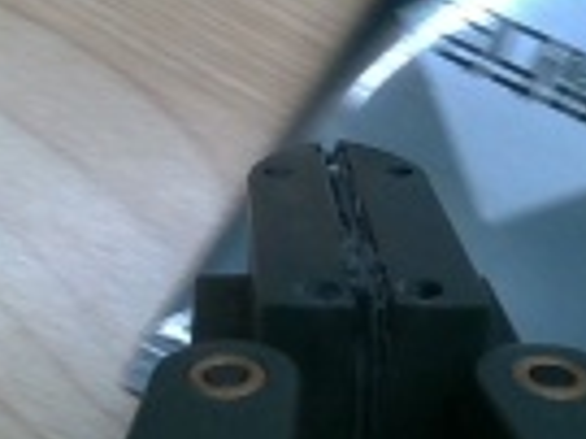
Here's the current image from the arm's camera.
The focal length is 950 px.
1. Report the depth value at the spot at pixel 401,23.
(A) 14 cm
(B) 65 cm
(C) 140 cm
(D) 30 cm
A
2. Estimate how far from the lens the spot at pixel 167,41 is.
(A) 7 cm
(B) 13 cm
B
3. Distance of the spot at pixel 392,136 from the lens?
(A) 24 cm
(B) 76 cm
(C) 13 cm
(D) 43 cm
C
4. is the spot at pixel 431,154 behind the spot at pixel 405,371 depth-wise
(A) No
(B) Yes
B
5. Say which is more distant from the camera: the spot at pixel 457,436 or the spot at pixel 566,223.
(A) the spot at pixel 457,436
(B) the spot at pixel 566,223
B
